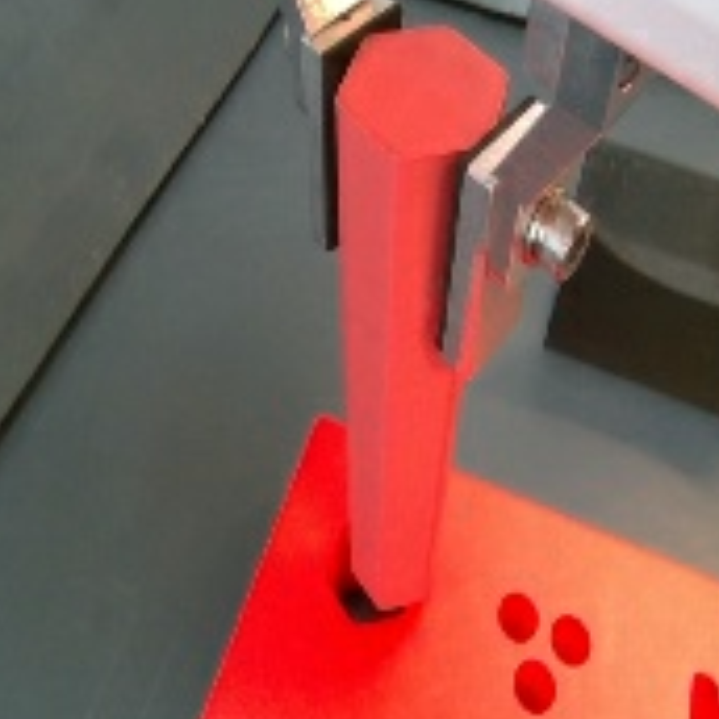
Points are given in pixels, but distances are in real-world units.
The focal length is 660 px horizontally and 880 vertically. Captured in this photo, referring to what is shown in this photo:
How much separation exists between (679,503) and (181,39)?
37.3 cm

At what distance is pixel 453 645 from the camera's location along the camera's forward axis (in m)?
0.24

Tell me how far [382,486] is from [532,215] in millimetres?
82

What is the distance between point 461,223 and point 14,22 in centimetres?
34.2

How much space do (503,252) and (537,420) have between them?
0.25 m

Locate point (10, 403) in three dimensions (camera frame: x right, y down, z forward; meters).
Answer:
(-0.179, 0.017, 0.337)

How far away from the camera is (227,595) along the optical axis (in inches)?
11.71

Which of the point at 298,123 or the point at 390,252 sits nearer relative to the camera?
the point at 390,252

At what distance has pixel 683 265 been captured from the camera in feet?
1.29

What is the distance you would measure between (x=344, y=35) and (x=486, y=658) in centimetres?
17.4

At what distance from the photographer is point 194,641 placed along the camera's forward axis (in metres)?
0.29

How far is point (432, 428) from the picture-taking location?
0.17 meters

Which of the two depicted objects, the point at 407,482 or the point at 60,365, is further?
the point at 60,365

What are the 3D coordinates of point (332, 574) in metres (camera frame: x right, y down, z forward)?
(-0.011, 0.066, 0.263)

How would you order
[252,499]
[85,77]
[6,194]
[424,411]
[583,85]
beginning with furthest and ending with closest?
1. [85,77]
2. [6,194]
3. [252,499]
4. [424,411]
5. [583,85]

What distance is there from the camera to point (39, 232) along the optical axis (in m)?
0.36

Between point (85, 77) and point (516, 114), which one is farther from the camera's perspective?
point (85, 77)

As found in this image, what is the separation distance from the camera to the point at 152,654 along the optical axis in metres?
0.28

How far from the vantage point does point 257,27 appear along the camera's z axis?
499mm

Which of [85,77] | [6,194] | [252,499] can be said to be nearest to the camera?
[252,499]

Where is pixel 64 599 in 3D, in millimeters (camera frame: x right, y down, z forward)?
(-134, 82, 295)

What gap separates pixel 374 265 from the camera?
0.13 metres

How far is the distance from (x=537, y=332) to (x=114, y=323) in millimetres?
240
